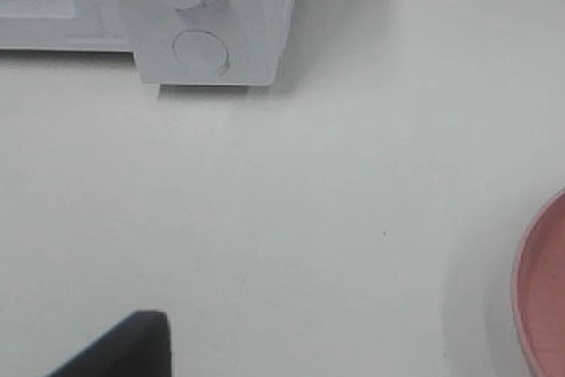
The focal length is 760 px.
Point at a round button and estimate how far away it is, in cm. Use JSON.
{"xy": [198, 50], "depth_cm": 48.2}
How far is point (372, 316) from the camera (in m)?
0.40
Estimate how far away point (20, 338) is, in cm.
39.6
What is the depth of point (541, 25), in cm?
56.7
